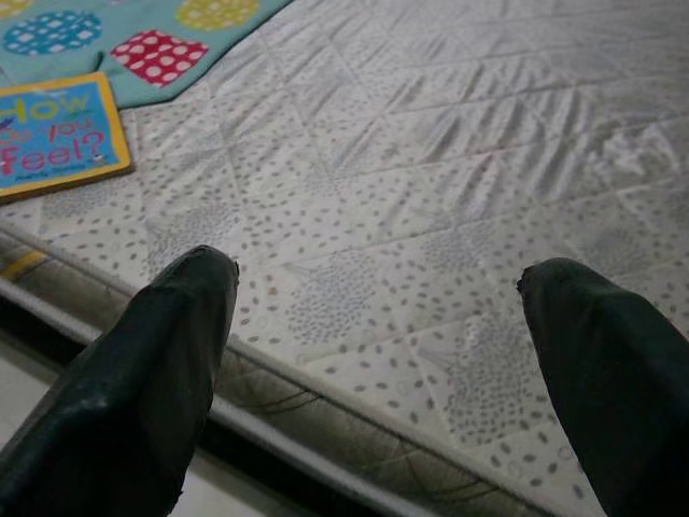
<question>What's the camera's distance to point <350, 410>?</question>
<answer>It's 33.4 centimetres away.</answer>
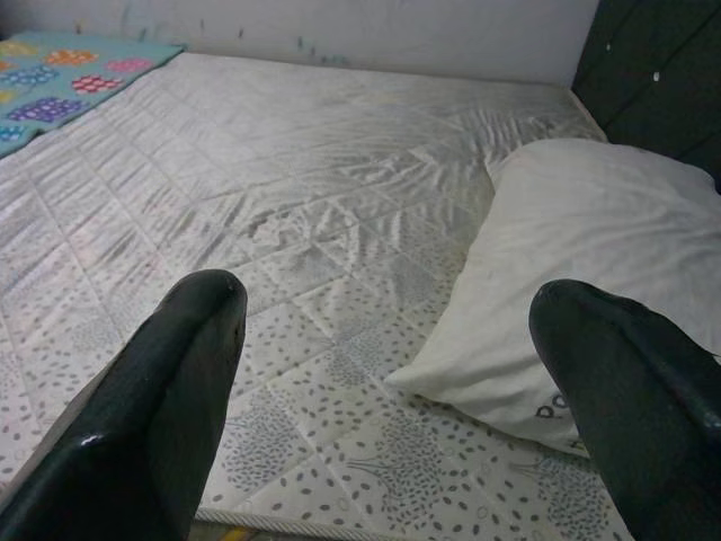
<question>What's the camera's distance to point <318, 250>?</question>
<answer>It's 68.9 centimetres away.</answer>
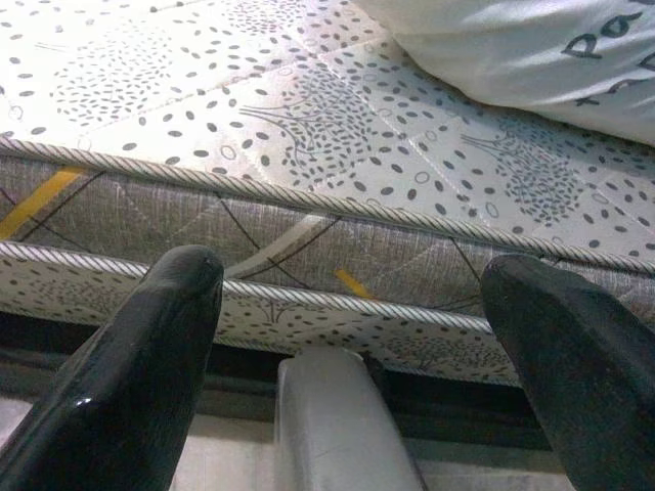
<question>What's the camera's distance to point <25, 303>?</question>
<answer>It's 35.7 centimetres away.</answer>
